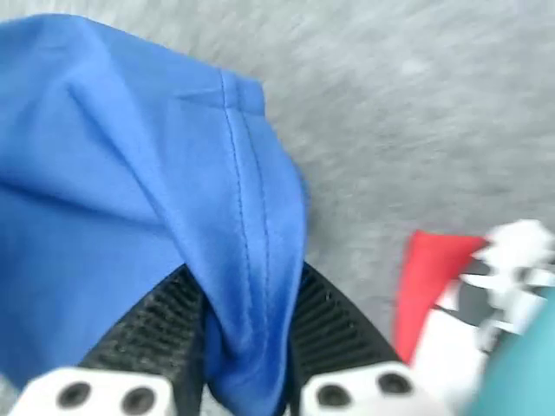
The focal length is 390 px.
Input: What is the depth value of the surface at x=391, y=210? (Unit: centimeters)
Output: 23.2 centimeters
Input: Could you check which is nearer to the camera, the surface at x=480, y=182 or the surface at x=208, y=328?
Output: The surface at x=208, y=328
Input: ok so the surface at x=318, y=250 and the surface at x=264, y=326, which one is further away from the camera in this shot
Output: The surface at x=318, y=250
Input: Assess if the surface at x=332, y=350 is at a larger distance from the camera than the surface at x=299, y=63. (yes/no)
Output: No
